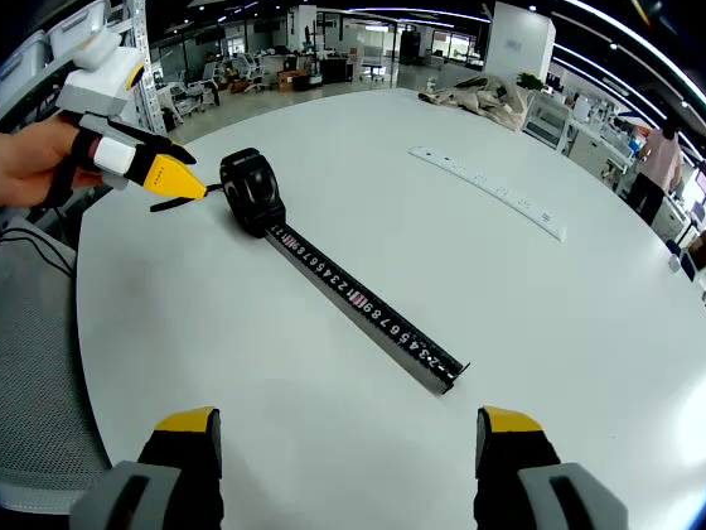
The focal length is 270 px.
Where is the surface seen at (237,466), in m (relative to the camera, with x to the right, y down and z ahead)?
(-0.081, 0.139, 0.134)

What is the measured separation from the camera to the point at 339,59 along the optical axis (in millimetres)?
3848

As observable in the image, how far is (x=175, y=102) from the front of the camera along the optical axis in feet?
10.607

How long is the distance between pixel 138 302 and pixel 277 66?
530.0 cm

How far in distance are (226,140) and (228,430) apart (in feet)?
1.823

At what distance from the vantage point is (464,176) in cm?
39.9

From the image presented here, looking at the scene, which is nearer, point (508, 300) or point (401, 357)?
point (401, 357)

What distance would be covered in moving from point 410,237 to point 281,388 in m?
0.201

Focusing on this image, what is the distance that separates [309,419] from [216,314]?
0.125 metres

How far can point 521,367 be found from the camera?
0.190m

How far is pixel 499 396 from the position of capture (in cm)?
17.4

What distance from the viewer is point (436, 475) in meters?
0.136

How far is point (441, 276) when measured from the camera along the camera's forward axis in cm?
25.5

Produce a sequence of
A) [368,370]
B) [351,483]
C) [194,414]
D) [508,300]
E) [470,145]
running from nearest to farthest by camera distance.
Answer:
[194,414] → [351,483] → [368,370] → [508,300] → [470,145]

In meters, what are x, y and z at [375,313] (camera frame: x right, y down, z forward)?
(0.018, 0.039, 0.210)

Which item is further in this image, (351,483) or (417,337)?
(417,337)

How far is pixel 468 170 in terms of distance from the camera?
16.28 inches
